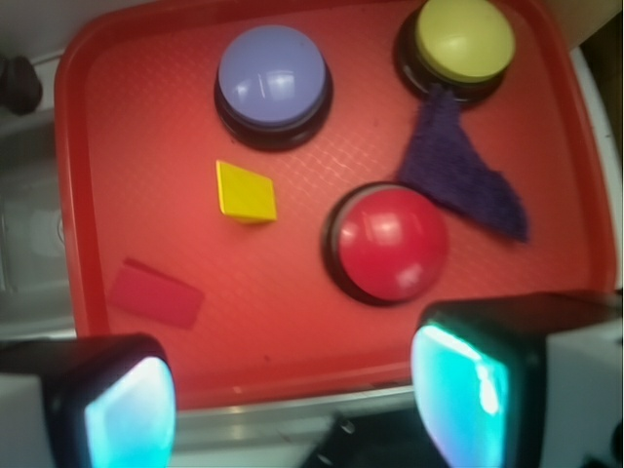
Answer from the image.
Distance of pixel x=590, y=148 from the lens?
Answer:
~23.1 centimeters
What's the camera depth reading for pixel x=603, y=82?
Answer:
~24.9 centimeters
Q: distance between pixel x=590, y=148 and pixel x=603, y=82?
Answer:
~8.1 centimeters
